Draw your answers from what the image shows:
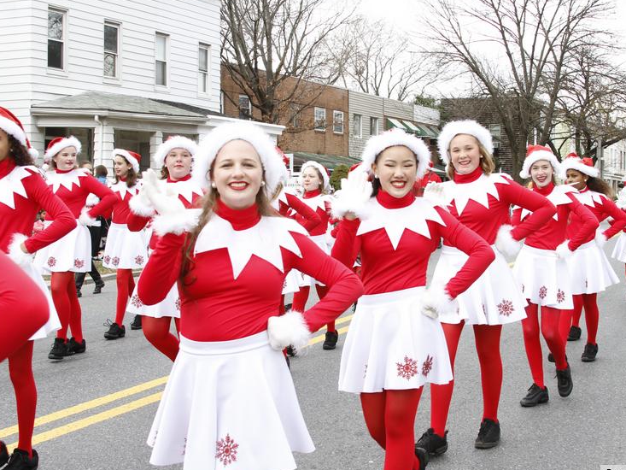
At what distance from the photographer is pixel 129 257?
871 cm

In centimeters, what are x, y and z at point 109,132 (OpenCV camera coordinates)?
(-523, -263, 1945)

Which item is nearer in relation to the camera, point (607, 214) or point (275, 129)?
point (607, 214)

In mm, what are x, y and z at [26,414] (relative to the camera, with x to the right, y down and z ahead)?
(-1653, 1039, 4431)

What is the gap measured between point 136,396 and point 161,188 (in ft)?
12.0

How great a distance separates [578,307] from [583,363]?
96 cm

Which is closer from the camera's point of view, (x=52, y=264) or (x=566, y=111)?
(x=52, y=264)

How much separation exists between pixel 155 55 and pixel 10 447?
19415mm

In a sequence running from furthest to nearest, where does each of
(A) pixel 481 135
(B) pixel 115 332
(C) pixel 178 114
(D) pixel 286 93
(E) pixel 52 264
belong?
1. (D) pixel 286 93
2. (C) pixel 178 114
3. (B) pixel 115 332
4. (E) pixel 52 264
5. (A) pixel 481 135

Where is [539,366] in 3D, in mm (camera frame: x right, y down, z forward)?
(1751, 1015, 5707)

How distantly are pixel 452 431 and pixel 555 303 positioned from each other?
139 centimetres

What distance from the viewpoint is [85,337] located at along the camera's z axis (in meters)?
8.47

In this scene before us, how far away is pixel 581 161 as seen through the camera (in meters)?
7.64

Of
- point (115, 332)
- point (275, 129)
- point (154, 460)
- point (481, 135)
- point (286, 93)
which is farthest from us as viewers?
point (286, 93)

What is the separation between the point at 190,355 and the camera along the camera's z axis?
2.97 metres

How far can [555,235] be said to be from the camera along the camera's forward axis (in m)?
6.12

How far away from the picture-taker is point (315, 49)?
30934mm

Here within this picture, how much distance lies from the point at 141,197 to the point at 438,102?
4977 cm

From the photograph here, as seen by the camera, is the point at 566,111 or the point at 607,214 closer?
the point at 607,214

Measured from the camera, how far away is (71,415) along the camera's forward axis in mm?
5597

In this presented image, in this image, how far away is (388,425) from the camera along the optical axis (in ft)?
11.9

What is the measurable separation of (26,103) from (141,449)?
1638 cm

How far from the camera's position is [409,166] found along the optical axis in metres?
3.93
